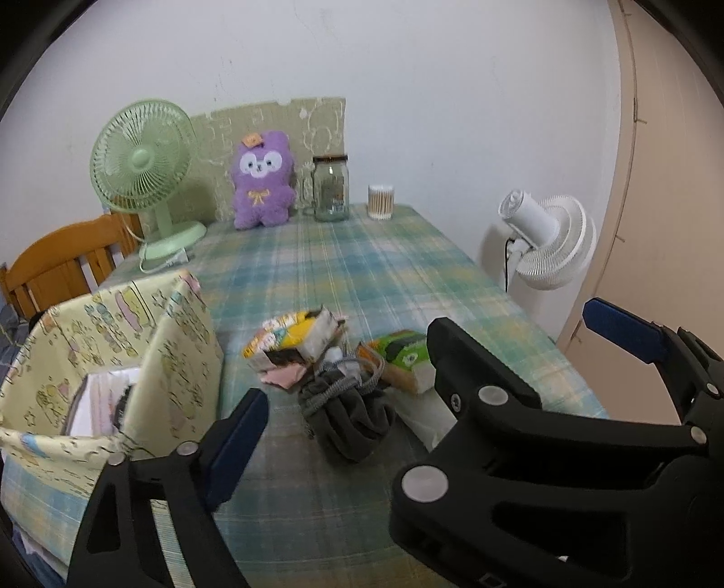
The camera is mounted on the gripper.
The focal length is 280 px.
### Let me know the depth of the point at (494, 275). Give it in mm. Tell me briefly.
Close to 893 mm.

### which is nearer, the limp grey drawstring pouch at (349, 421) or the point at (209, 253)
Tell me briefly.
The limp grey drawstring pouch at (349, 421), I think.

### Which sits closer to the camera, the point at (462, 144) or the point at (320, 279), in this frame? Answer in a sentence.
That's the point at (320, 279).

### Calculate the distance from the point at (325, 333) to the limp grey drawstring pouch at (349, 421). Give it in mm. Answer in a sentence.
My estimate is 85 mm.

